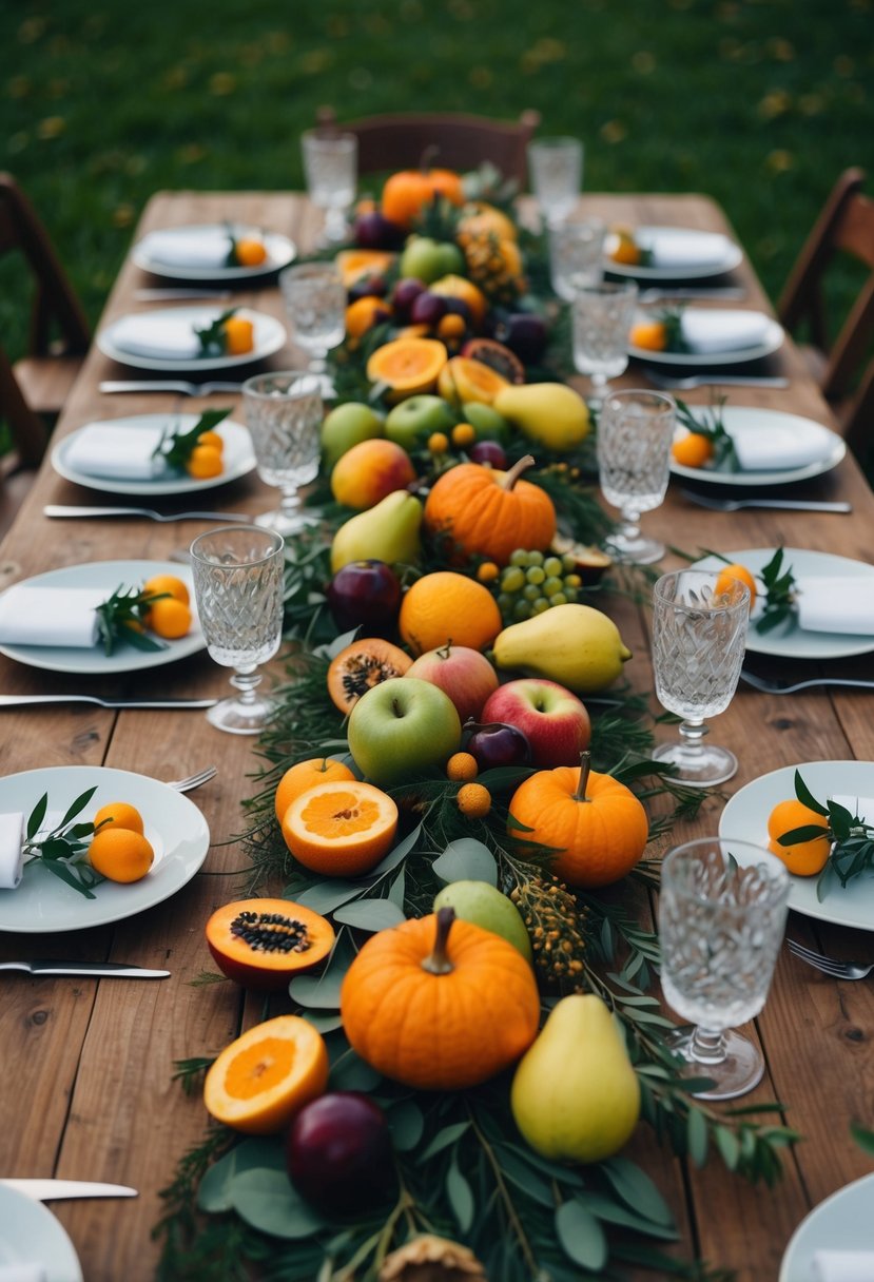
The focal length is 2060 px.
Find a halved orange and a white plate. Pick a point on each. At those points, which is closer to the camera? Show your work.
Halved orange: at (267, 1075), depth ≈ 126.3 cm
White plate: at (170, 484), depth ≈ 211.4 cm
Comparison: 126.3 < 211.4
Answer: halved orange
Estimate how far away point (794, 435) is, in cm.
223.4
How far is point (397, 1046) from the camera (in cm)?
125.1
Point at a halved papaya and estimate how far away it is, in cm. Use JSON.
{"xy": [267, 941], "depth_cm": 137.0}
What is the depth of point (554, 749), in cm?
153.6
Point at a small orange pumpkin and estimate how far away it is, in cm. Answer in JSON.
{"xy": [440, 1003], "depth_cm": 125.1}
